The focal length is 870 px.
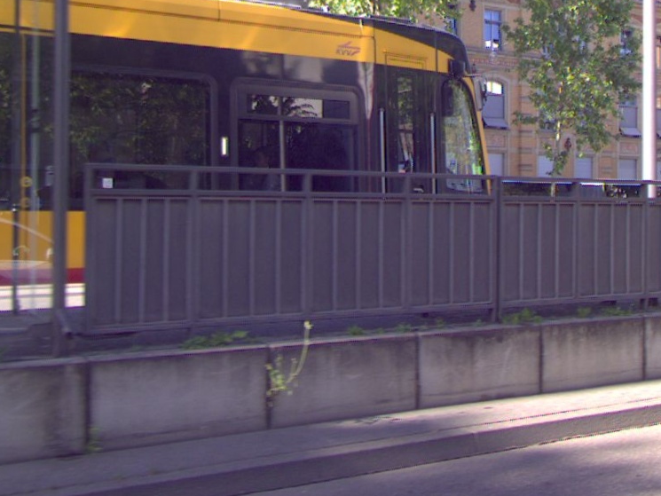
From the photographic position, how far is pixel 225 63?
8.85 m

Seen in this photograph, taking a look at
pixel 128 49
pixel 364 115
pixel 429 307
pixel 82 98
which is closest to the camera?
pixel 429 307

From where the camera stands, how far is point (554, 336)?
5950 millimetres

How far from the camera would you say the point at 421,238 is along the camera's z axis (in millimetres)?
5621

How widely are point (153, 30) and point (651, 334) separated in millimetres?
5241

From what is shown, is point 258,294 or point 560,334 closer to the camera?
point 258,294

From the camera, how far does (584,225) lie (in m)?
6.31

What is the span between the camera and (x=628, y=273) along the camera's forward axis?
6579mm

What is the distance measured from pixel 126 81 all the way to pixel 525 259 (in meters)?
6.46

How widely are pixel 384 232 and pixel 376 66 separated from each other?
20.4ft

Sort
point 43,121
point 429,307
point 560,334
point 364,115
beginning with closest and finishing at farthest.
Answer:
point 43,121 < point 429,307 < point 560,334 < point 364,115

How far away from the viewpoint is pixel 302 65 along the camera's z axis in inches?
361

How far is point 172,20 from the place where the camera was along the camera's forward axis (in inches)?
337

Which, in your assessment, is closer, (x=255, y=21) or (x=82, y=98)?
(x=255, y=21)

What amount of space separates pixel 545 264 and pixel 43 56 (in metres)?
3.55

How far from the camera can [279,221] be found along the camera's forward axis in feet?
16.9

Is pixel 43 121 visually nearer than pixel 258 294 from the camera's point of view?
Yes

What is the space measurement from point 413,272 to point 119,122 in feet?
20.7

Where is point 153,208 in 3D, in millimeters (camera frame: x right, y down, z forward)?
(-953, -216, 4790)

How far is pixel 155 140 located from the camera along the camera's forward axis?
4.78m

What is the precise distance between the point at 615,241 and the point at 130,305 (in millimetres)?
3636

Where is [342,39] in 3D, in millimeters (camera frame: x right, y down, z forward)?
(141, -2204, 9484)

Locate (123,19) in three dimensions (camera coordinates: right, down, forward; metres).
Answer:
(-1.97, -2.11, 8.33)
